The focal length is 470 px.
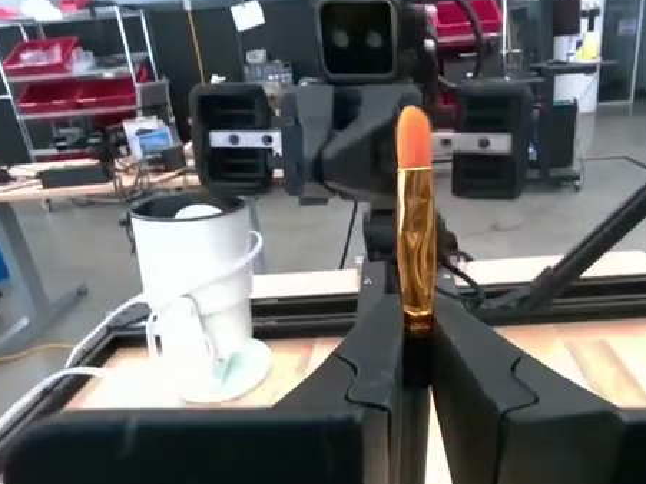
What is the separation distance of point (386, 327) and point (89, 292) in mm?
3175

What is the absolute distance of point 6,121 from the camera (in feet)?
15.07

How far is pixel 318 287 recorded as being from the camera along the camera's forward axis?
667mm

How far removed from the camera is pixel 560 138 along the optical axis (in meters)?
3.58

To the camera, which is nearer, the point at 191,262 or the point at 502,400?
the point at 502,400

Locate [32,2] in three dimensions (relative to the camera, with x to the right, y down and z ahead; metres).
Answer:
(-2.548, -2.120, 4.351)

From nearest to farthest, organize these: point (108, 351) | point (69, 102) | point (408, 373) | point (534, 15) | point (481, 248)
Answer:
point (408, 373) → point (108, 351) → point (481, 248) → point (534, 15) → point (69, 102)

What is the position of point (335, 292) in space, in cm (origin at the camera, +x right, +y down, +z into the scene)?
(1.9, 6.7, 61.6)

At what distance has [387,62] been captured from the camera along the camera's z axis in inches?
9.83

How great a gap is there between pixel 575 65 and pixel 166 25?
141.17 inches

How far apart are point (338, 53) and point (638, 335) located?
1.453ft

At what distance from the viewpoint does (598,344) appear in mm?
463

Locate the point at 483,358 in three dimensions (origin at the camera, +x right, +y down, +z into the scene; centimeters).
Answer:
(2.5, 1.8, 7.0)

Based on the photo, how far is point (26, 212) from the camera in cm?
479.2

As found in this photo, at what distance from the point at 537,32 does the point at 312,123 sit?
171.90 inches

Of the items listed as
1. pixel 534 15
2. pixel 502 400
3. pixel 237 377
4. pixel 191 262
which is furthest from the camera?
pixel 534 15

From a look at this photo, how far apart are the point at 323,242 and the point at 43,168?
1570 millimetres

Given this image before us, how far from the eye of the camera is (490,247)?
2.75 m

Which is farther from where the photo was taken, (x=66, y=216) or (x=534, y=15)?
(x=66, y=216)

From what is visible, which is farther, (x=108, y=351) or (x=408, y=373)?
(x=108, y=351)

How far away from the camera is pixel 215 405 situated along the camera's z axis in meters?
0.47

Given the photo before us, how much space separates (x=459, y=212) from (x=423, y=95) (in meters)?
3.25

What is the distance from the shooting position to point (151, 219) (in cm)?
41.6
